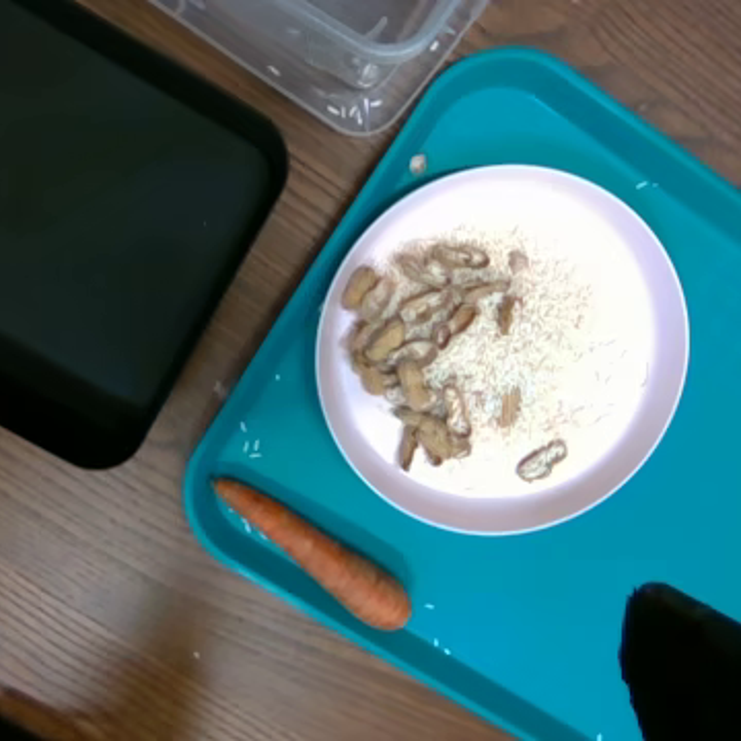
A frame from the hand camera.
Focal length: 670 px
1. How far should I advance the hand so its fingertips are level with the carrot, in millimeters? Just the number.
197
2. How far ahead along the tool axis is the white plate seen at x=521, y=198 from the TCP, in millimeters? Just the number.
266
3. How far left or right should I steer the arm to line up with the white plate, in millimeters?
right by 106
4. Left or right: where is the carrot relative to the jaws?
right
